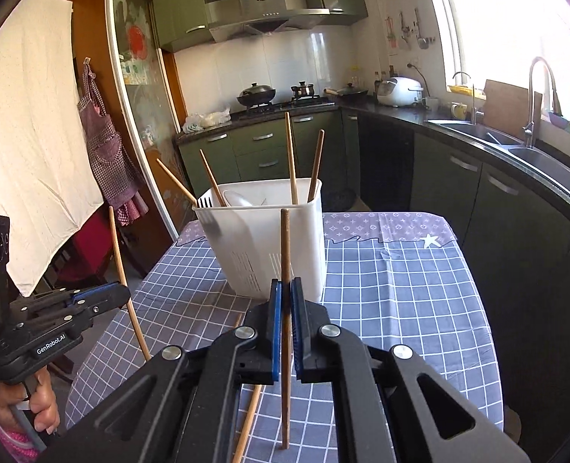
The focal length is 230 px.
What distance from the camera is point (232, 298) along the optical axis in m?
0.345

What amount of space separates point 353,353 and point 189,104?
7.743 ft

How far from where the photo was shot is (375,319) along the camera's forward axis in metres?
0.268

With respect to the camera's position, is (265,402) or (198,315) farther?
(198,315)

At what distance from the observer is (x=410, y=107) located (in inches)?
49.22

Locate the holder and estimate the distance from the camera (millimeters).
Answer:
[261,246], 262 millimeters

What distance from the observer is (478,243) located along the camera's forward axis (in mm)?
628

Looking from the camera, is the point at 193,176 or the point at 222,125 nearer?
the point at 222,125

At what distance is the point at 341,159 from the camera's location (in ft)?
6.085

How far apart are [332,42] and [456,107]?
58.96 inches

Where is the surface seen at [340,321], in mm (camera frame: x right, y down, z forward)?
(73, 117, 282)

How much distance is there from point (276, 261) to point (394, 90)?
1524mm

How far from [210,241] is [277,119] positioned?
155.6 centimetres

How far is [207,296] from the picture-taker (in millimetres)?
354

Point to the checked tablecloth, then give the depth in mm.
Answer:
(397, 284), 308 mm

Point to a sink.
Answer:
(541,159)

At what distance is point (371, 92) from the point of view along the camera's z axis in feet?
5.614

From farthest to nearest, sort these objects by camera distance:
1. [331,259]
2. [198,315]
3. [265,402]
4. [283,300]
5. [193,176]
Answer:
1. [193,176]
2. [331,259]
3. [198,315]
4. [265,402]
5. [283,300]

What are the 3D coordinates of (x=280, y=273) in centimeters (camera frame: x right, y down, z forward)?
(-0.6, 5.2, 28.3)

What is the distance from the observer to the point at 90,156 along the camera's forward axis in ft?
2.934
